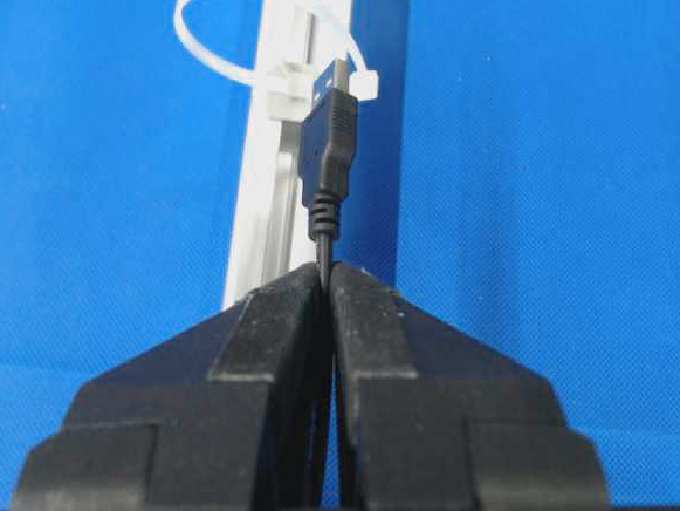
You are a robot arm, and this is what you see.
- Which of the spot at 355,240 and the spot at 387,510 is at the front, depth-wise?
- The spot at 387,510.
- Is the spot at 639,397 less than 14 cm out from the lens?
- No.
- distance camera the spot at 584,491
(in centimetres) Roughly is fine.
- 7 cm.
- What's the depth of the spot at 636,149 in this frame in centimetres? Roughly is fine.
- 28 cm.
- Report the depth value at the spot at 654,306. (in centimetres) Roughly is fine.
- 26 cm.
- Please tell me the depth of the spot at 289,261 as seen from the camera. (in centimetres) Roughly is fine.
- 23 cm.
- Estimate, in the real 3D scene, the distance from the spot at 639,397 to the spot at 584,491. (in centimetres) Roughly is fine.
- 20 cm.
